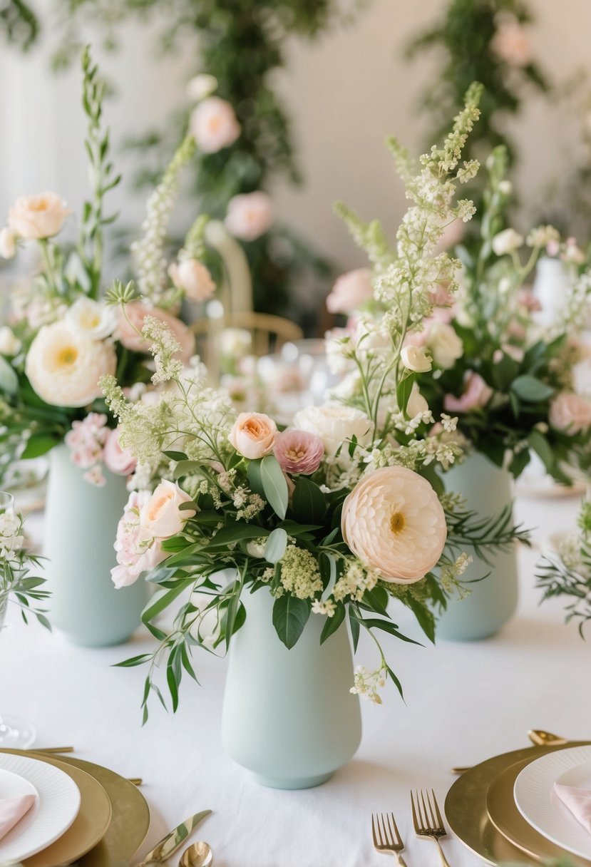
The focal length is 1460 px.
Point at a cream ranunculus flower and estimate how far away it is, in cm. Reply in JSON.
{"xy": [395, 525], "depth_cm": 118.2}
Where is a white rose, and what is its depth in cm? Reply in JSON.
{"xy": [336, 426], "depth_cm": 125.4}
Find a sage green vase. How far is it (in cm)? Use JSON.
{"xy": [289, 701], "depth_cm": 125.5}
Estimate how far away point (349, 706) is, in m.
1.281
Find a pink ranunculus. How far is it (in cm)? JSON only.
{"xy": [137, 324], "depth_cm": 148.6}
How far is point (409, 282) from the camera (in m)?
1.198
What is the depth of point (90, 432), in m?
1.497
